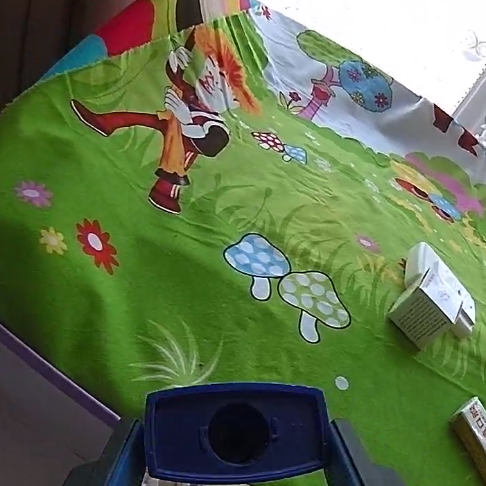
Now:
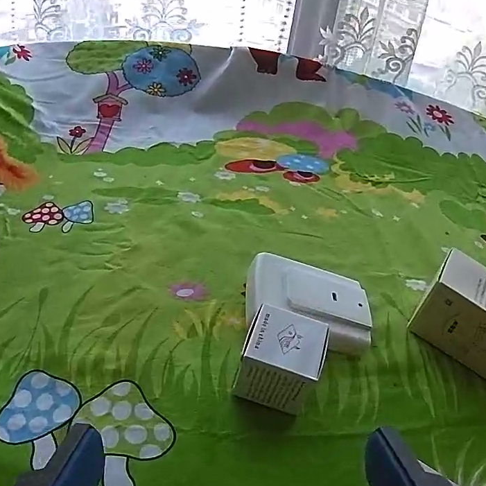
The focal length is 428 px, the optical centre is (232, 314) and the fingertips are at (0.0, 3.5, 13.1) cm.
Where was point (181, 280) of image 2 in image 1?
[364, 234]
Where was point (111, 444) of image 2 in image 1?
[307, 305]
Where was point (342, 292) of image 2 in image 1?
[463, 293]
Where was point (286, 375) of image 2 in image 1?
[438, 312]
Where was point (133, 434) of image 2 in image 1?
[323, 307]
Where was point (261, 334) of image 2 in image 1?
[429, 281]
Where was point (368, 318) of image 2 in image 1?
[473, 318]
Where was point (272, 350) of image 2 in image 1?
[434, 293]
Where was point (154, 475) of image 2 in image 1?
[333, 339]
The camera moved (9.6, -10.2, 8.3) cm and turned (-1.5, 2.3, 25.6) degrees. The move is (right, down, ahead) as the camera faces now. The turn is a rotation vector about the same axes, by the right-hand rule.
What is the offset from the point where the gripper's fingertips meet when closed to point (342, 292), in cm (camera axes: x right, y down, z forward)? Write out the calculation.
Match in image 1: (463, 293)
Lens distortion: too large to triangulate
Estimated depth: about 28.2 cm
Right of the camera: about 7.4 cm
Down from the camera: about -1.5 cm
Offset = (right, down, depth) - fingertips = (7.4, -1.5, 28.2) - (0.0, 3.5, 13.1) = (7.4, -5.0, 15.1) cm
Between the fingers? no
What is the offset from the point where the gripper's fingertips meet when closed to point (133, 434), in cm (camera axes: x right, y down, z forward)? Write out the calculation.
Match in image 1: (323, 307)
Lens distortion: small
Without the rotation = (323, 307) rotated by (1.5, -2.3, -25.6) degrees = (292, 262)
Shift in y = 262 - 434 = -172 px
Pixels from centre = 262 - 314 = -52 px
Depth = (focal length * move down - pixels from centre * move ahead) / shift = (428 * (-10.2) - (-52) * 8.3) / (-172) = (-4365.6 - (-431.6)) / (-172) = -3934 / (-172) = 22.9 cm
Right of the camera: about -5.5 cm
Down from the camera: about 6.7 cm
Offset = (right, down, depth) - fingertips = (-5.5, 6.7, 22.9) - (0.0, 3.5, 13.1) = (-5.5, 3.2, 9.8) cm
Between the fingers? no
